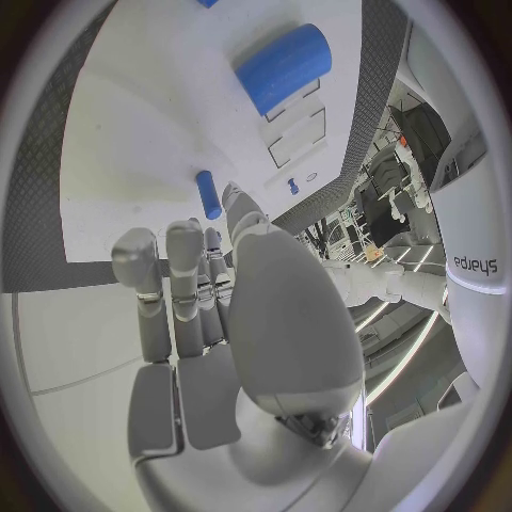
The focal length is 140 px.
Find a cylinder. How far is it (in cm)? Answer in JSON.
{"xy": [205, 180], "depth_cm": 12.7}
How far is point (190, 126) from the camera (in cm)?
9.4
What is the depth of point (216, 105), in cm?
8.8
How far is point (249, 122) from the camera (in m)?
0.11
